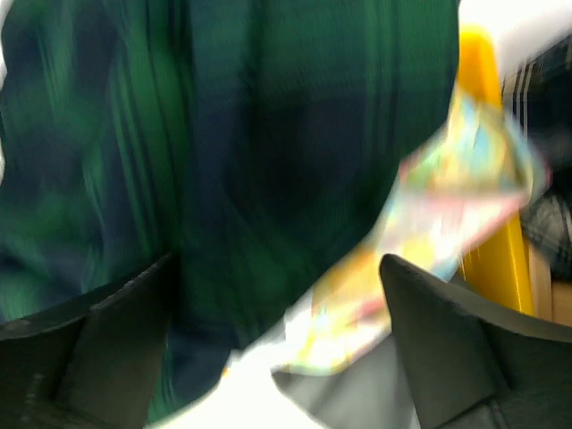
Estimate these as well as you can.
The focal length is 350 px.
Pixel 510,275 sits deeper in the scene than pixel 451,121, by 51 mm.
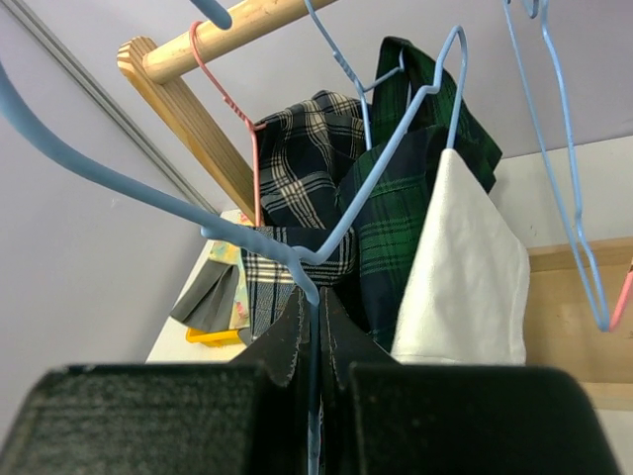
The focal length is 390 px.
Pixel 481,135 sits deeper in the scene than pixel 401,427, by 359 mm.
